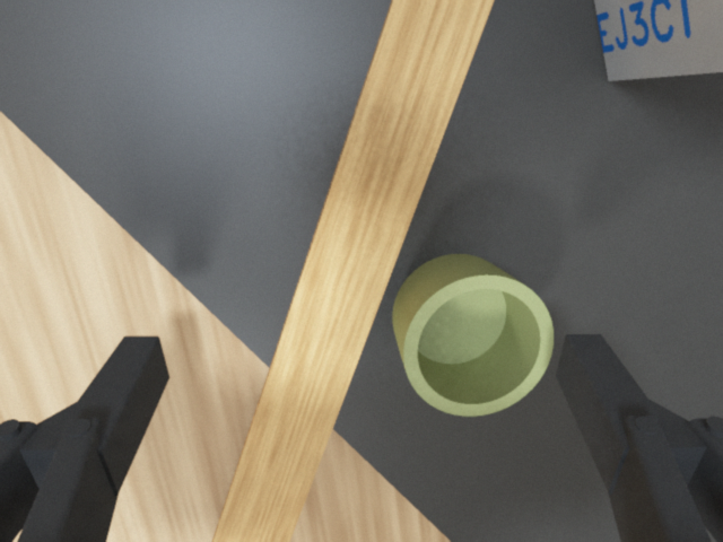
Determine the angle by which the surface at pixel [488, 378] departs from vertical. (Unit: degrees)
3°

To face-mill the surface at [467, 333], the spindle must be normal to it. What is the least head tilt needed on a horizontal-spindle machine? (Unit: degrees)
90°

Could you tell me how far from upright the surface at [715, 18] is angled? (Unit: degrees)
0°

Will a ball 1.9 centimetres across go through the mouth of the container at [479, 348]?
Yes

